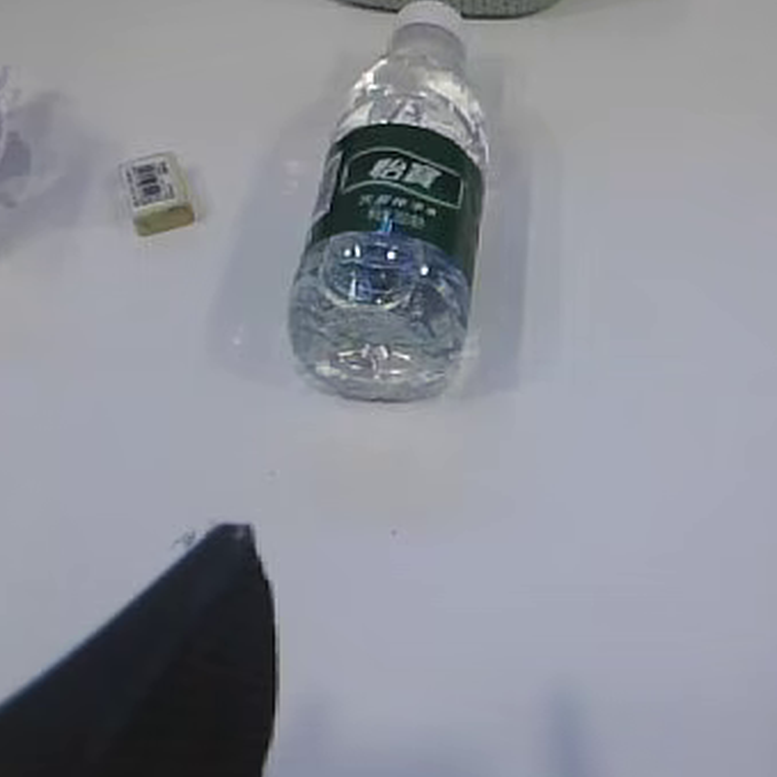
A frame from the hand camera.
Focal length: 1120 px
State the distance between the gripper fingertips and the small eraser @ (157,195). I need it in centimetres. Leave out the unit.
36.2
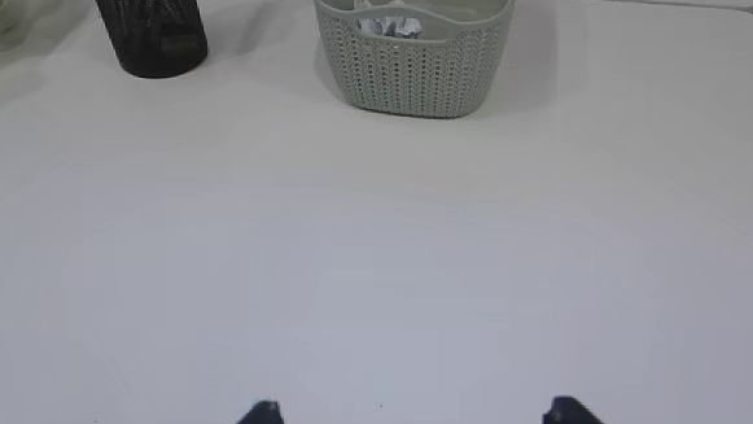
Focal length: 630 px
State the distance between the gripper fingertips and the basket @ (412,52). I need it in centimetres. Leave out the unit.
40.6
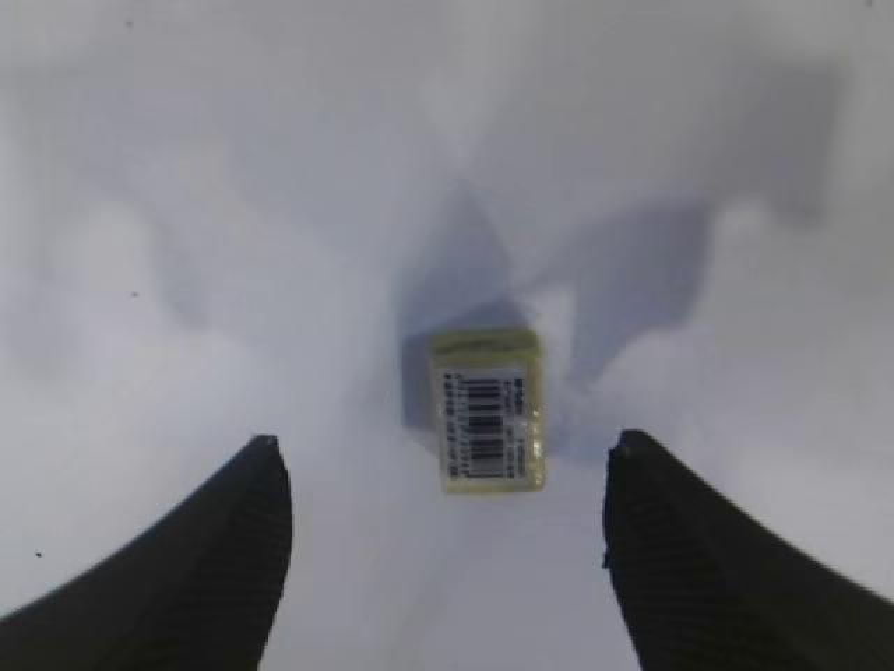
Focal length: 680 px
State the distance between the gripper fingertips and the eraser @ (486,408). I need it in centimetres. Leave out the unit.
1.8
